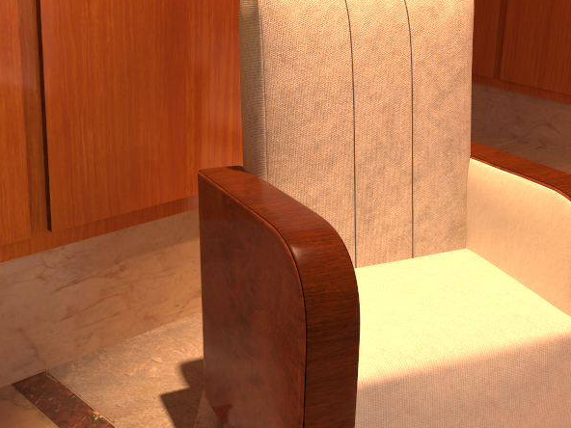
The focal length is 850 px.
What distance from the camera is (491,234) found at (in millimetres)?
1926

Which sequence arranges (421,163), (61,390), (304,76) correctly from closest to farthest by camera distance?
1. (304,76)
2. (421,163)
3. (61,390)

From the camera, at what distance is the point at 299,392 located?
146cm

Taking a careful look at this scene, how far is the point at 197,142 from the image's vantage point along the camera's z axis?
2.23 meters

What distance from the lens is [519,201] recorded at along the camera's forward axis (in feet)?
5.95

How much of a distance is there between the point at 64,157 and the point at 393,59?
78cm

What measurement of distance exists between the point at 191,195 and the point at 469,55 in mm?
817

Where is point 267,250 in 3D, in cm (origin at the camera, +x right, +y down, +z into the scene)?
(-3, 6, 151)

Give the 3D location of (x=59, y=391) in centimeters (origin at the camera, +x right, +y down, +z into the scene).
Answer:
(-53, 41, 209)

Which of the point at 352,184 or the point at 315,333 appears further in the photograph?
the point at 352,184

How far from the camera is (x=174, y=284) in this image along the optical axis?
2.37 meters

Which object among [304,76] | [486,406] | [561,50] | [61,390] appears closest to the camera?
[486,406]

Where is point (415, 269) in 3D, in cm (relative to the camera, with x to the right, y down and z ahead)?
(28, 12, 184)

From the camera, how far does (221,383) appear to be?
1.86 meters

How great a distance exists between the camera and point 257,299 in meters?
1.59

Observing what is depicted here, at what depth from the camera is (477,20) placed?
4177 mm

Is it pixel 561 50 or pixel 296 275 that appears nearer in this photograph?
pixel 296 275

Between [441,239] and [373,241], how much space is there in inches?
7.2

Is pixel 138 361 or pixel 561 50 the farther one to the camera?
pixel 561 50

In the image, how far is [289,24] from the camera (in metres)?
1.72

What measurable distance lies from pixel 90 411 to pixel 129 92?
2.42 feet

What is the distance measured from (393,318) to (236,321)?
1.01 feet

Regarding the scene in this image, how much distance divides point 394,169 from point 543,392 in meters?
0.55
